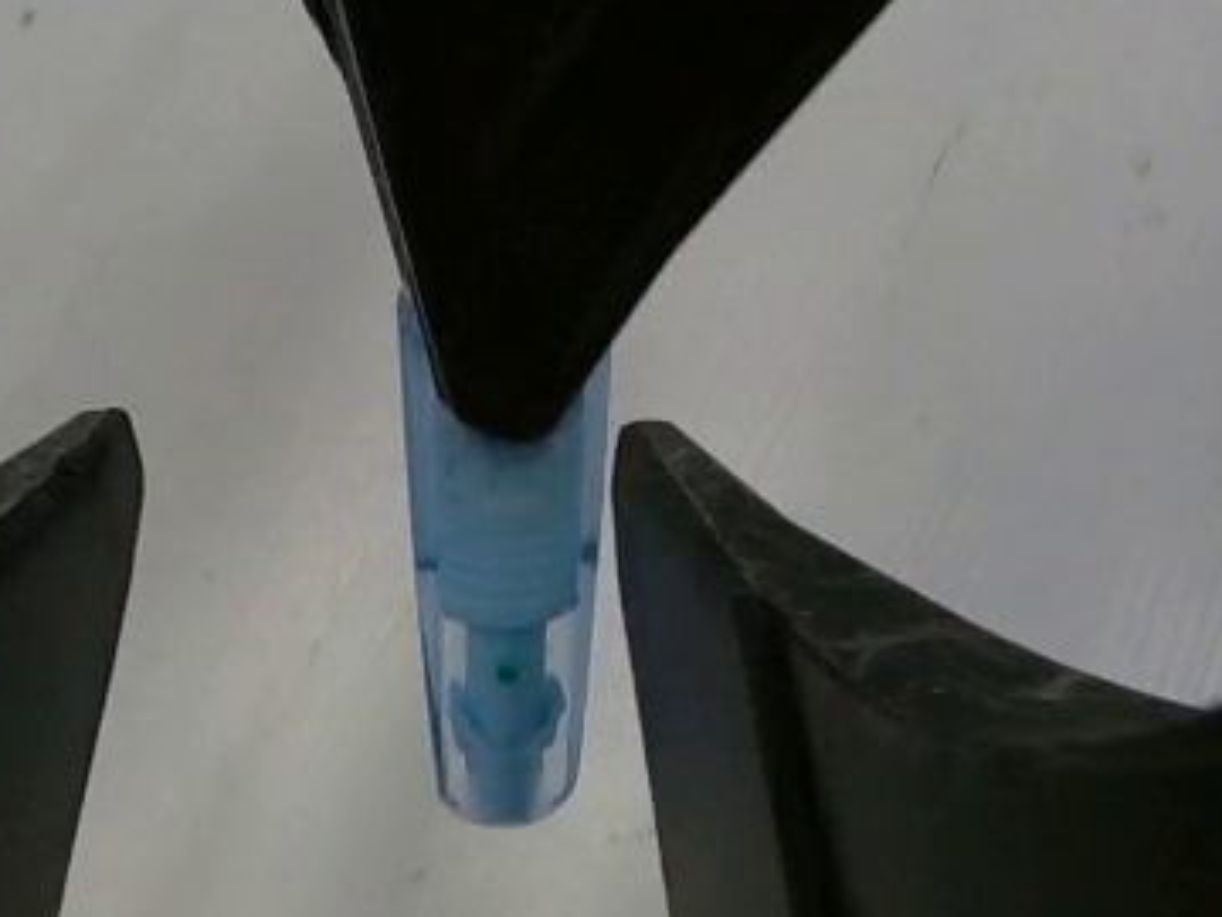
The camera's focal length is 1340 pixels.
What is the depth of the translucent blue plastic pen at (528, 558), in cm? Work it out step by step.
True span ≈ 2.4 cm
Opposite edges: (414, 564), (594, 555)
Span in the image = √((594 − 414)² + (564 − 555)²) = 180 px
Depth = focal length × true span / span in the image = 1340 × 2.4 / 180 = 17.9 cm
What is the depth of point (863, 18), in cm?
13.6
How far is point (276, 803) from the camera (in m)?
0.339
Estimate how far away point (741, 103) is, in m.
0.143
